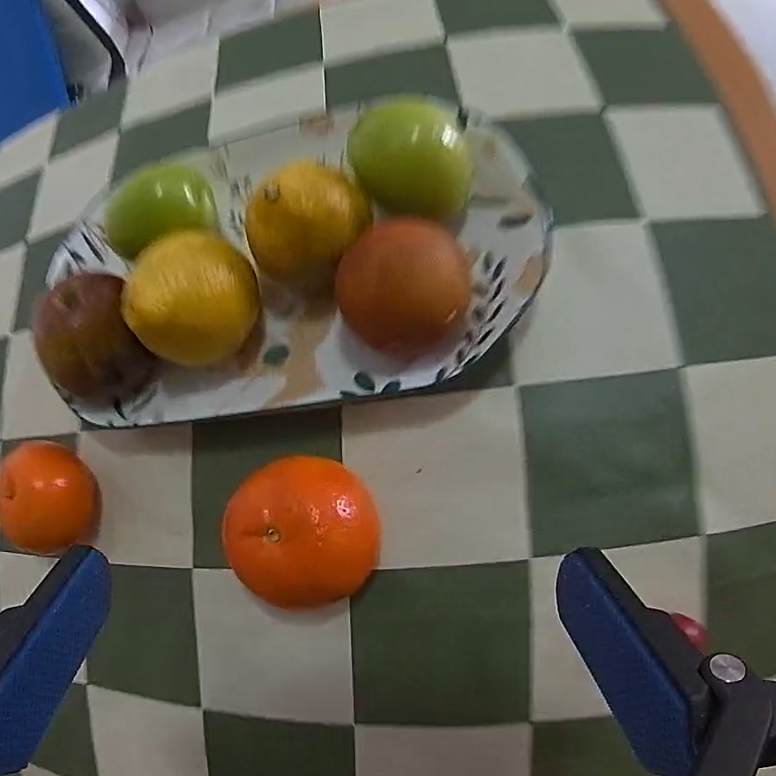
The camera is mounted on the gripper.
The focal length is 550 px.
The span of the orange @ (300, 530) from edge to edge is 6.3 cm.
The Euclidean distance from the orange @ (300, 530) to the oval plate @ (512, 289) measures 13.0 cm.
